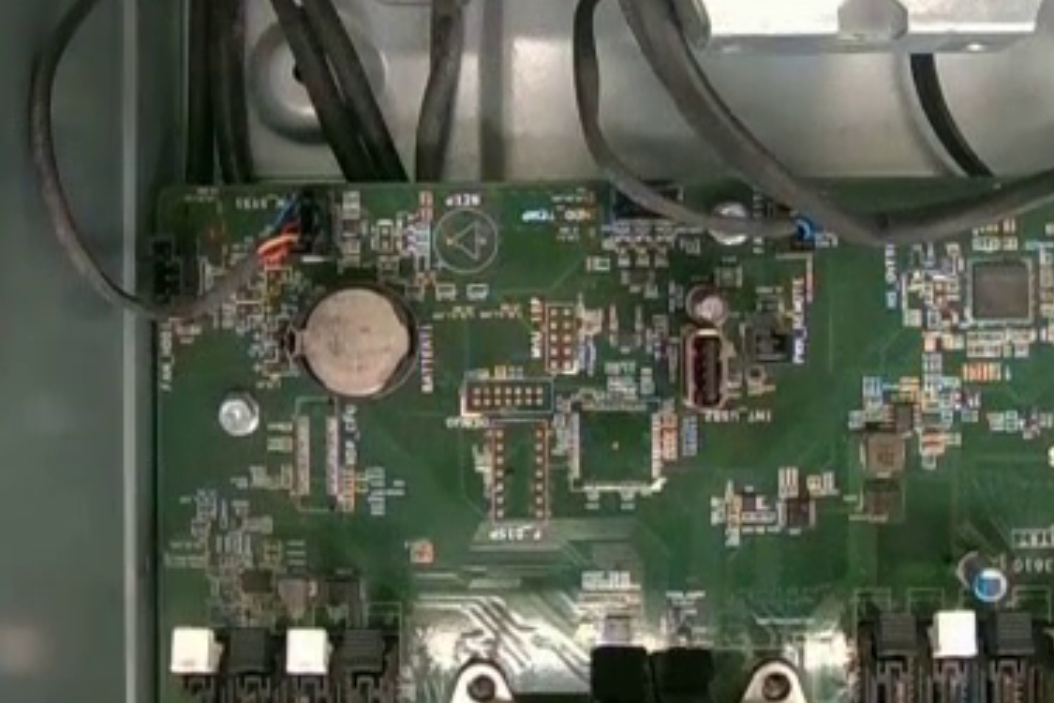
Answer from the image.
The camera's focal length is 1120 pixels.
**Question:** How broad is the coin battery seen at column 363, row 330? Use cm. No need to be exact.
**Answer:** 2 centimetres

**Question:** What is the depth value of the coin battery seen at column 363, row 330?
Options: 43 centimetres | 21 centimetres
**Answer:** 21 centimetres

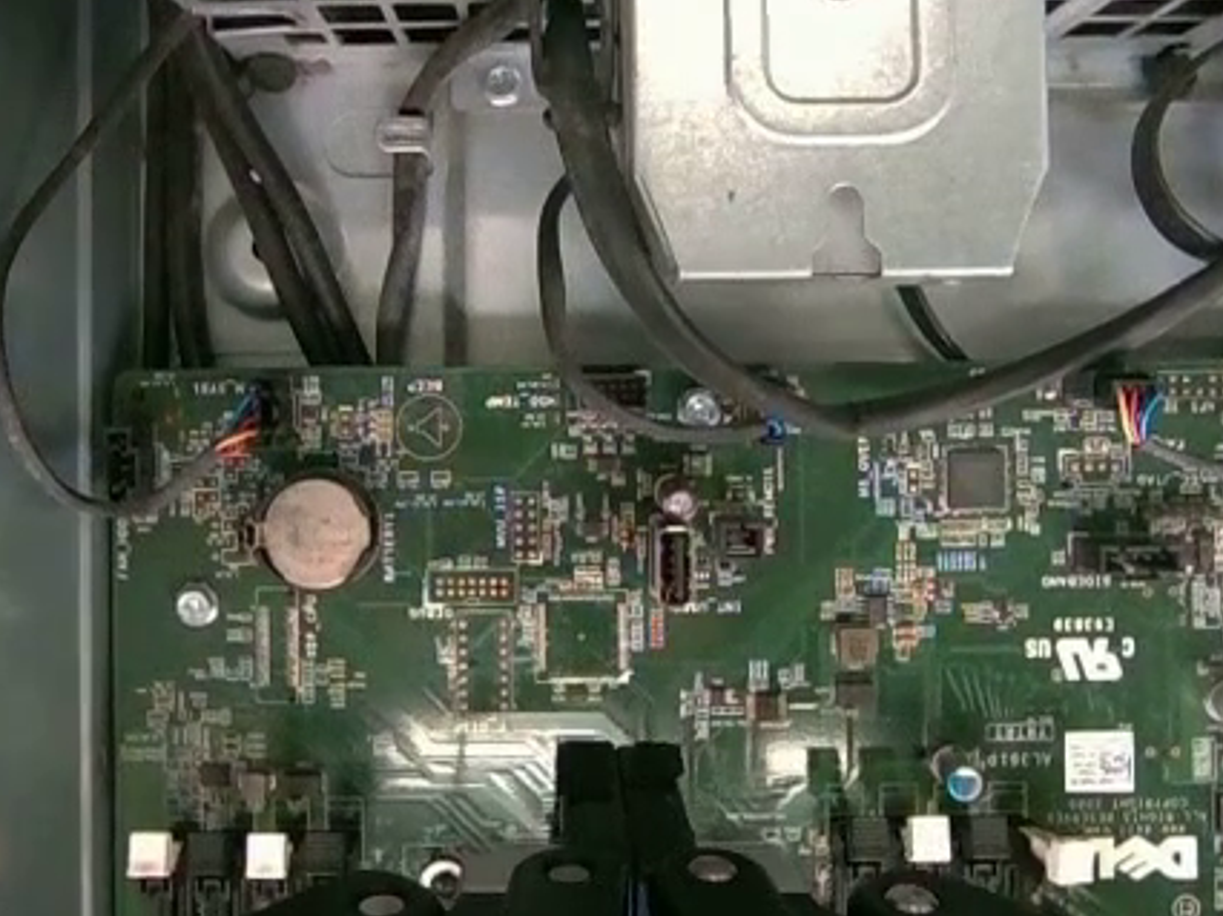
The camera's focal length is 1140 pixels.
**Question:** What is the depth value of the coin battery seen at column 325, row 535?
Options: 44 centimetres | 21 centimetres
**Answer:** 21 centimetres

